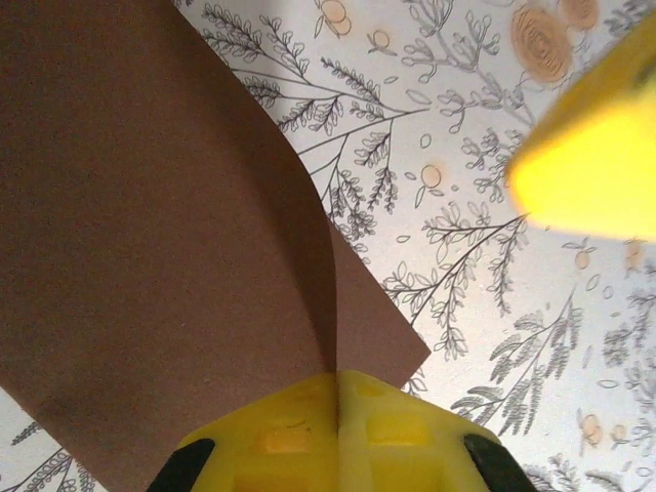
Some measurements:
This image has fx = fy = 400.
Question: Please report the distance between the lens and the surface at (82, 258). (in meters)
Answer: about 0.104 m

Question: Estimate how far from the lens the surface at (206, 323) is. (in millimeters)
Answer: about 115 mm

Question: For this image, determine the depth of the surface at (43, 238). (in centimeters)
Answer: about 10.1 cm

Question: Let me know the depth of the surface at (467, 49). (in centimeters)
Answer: about 16.7 cm

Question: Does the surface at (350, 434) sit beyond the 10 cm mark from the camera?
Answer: nope

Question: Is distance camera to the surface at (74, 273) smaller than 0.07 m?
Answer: nope

